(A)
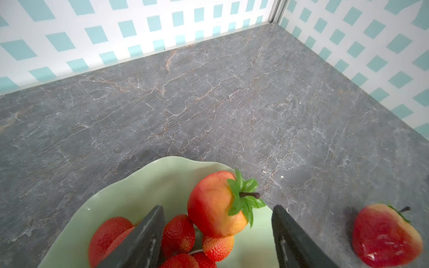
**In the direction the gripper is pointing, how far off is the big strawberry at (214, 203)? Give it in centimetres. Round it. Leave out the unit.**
3

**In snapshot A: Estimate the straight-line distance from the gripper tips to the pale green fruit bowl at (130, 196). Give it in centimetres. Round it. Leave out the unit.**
12

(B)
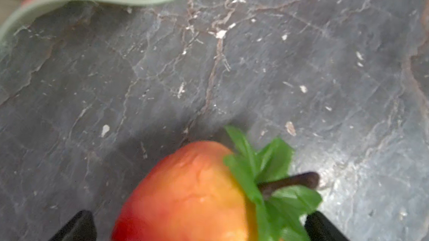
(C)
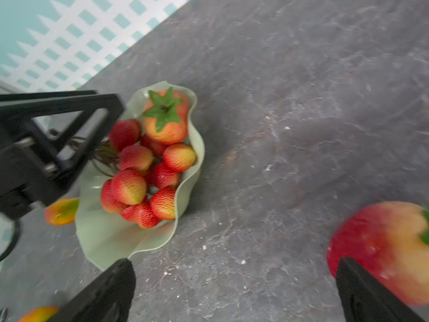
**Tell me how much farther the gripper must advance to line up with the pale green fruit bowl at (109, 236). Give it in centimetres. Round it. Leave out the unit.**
14

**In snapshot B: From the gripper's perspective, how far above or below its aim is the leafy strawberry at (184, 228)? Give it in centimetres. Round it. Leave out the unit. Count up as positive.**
+2

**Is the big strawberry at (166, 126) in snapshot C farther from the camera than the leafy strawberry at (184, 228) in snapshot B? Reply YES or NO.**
YES

